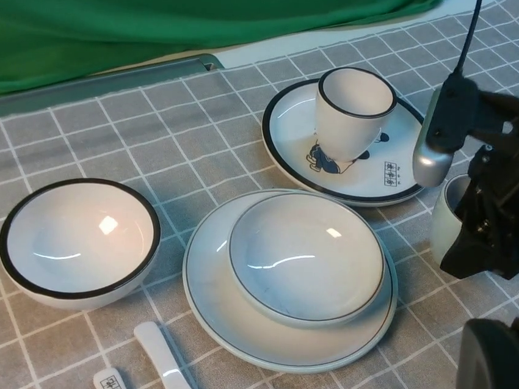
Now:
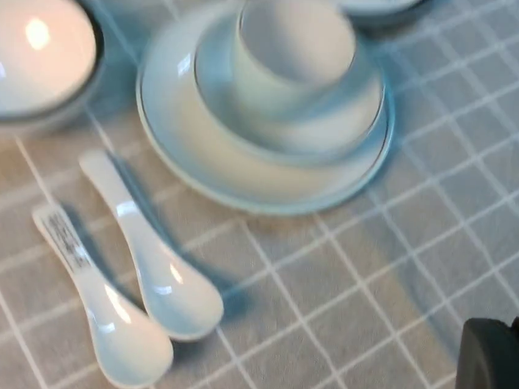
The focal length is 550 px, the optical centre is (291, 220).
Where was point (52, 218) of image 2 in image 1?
[109, 381]
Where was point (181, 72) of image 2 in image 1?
[218, 251]
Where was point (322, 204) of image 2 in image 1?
[338, 364]
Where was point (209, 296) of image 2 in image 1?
out of view
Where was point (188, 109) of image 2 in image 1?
[225, 282]
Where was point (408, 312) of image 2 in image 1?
out of view
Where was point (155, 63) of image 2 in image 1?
[198, 246]
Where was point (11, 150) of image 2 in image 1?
[78, 318]
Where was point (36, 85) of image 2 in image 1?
[104, 267]
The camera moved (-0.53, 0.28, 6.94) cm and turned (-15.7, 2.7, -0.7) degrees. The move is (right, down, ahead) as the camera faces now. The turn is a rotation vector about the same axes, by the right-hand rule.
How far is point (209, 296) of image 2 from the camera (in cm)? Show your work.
Same point in image 1: out of view, so can't triangulate
Estimated depth ≈ 33.8 cm
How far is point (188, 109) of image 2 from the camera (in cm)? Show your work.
Same point in image 1: (225, 282)
Lens distortion: small
With the camera's turn undone = (225, 282) rotated by (15.7, -2.7, 0.7) degrees = (198, 129)
Shift in y = 129 - 109 = 20 px
Pixels from centre = 129 - 220 = -91 px
Depth = (focal length × move down - pixels from centre × move ahead) / shift = (550 × 0.28 - (-91) × 6.94) / 20 = (154 - (-631.54)) / 20 = 785.54 / 20 = 39.3 cm
